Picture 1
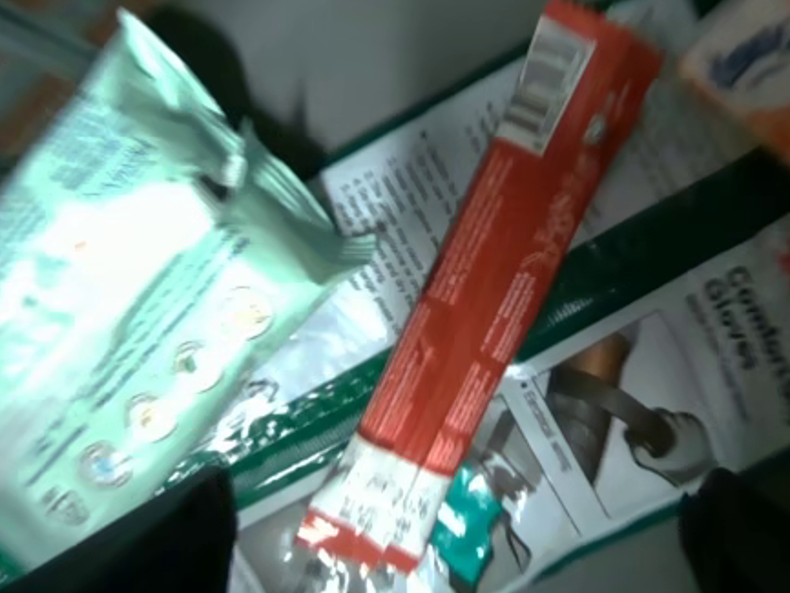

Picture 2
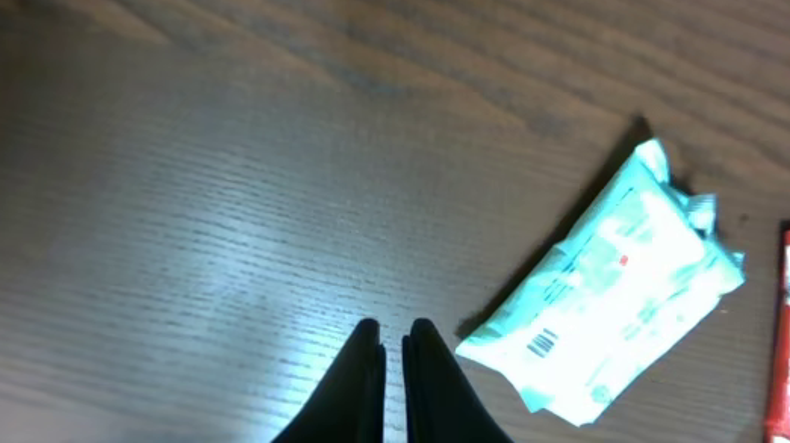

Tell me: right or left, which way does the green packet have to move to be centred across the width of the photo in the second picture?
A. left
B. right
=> A. left
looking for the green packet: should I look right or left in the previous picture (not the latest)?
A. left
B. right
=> A. left
